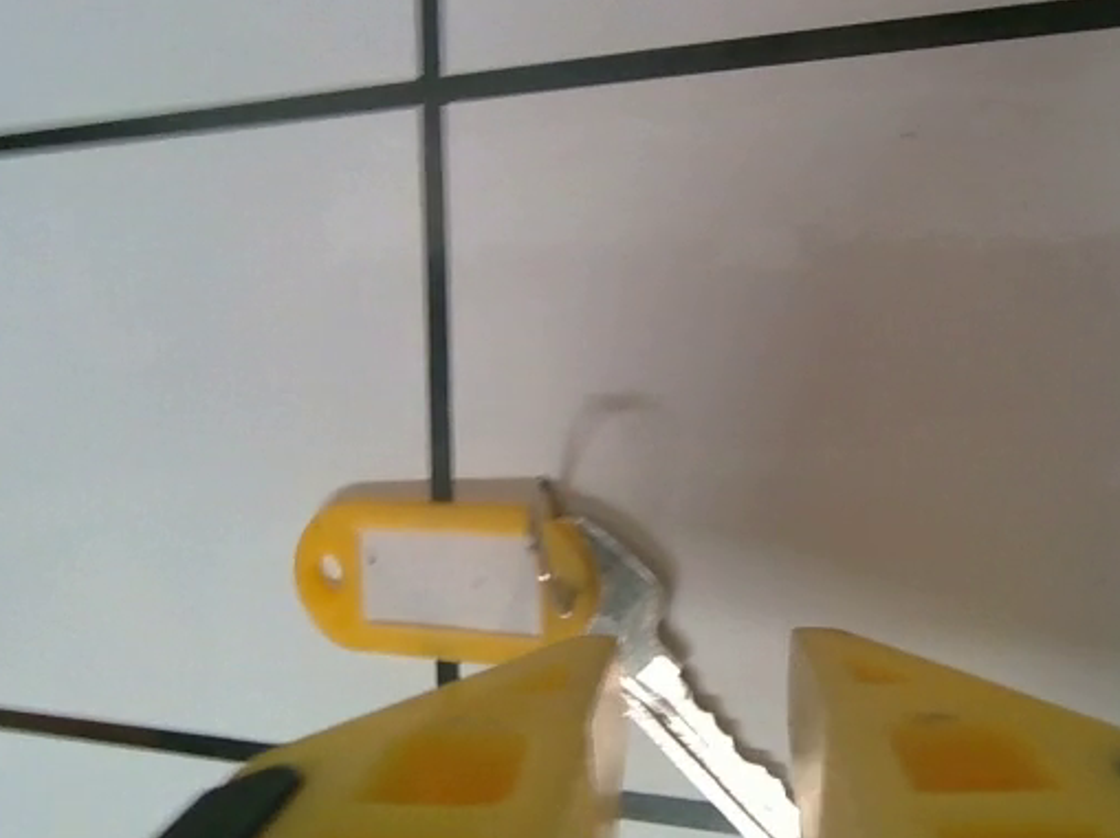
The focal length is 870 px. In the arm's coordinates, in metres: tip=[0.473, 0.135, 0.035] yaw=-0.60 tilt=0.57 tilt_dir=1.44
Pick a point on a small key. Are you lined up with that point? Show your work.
Small key: at (744, 788)
Spot straight below the gripper: (750, 627)
Error right in the picture ≈ -0.002 m
Error up in the picture ≈ -0.021 m
Picture right, in the arm's axes = (cos(yaw), sin(yaw)) = (cos(-0.60), sin(-0.60)) = (0.825, -0.565)
Picture up, in the arm's axes = (-sin(yaw), cos(yaw)) = (0.565, 0.825)
Move = error right × picture right + error up × picture up = -0.002 × (0.825, -0.565) + (-0.021) × (0.565, 0.825) = (-0.014, -0.016) m
New position = tip + move = (0.473, 0.135) + (-0.014, -0.016) = (0.459, 0.119) m
Distance to move = √((-0.014)² + (-0.016)²) = 0.021 m
Lined up (within 0.02 m)? 0.021 ≥ 0.02, so no
